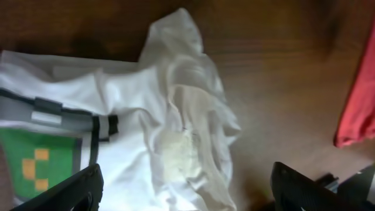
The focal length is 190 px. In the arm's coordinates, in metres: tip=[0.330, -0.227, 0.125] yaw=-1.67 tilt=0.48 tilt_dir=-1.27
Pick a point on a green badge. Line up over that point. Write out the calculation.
Green badge: pixel (35, 158)
Spot straight below the gripper: (137, 109)
Error right in the picture ~ -0.090 m
Error up in the picture ~ -0.031 m
Picture right, in the arm's axes = (cos(yaw), sin(yaw)) = (cos(-1.67), sin(-1.67)) = (-0.099, -0.995)
Picture up, in the arm's axes = (-sin(yaw), cos(yaw)) = (0.995, -0.099)
Move = error right * picture right + error up * picture up = -0.090 * (-0.099, -0.995) + (-0.031) * (0.995, -0.099) = (-0.022, 0.093) m
Target = tip + move = (0.330, -0.227) + (-0.022, 0.093) = (0.308, -0.134) m
Length of the move = sqrt((-0.022)**2 + 0.093**2) = 0.096 m
Lined up already (within 0.02 m)? 0.096 >= 0.02, so no
